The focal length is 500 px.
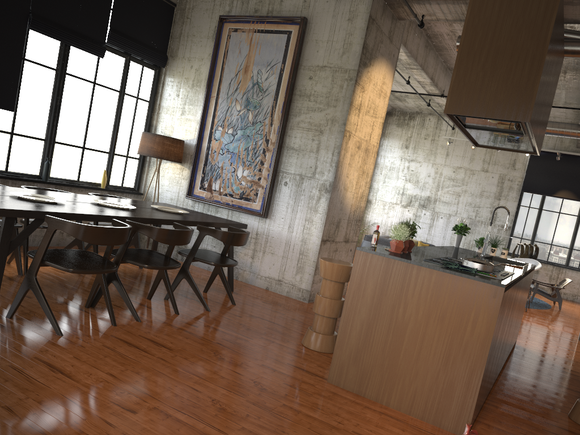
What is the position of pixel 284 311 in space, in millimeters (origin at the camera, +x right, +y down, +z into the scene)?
(-77, 1271, 6748)

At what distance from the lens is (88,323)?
4.75 meters

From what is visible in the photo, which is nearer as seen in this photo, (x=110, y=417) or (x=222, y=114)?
(x=110, y=417)

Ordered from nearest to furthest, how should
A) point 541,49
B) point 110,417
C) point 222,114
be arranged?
point 110,417
point 541,49
point 222,114

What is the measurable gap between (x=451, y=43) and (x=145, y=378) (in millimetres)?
9493

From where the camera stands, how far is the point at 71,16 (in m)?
7.39

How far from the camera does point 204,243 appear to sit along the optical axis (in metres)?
8.55

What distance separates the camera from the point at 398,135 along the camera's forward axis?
18514mm

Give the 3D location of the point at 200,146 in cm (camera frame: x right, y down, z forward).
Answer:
(-152, -121, 860)

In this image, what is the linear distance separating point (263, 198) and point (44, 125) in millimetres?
3405

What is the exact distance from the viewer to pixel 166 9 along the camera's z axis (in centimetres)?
890

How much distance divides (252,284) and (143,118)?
11.9ft

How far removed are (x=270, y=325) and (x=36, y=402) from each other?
312 cm

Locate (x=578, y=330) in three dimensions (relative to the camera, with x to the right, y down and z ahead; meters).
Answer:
(5.89, 2.31, 10.21)

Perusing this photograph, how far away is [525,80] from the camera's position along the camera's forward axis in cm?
390

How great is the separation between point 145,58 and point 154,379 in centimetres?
644

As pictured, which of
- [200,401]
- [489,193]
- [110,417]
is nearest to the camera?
[110,417]

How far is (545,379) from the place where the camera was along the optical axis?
6.06 metres

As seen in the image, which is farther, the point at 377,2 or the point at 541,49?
the point at 377,2

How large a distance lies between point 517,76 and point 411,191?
1448cm

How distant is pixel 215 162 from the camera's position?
8.44 metres

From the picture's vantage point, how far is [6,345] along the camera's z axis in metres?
3.89
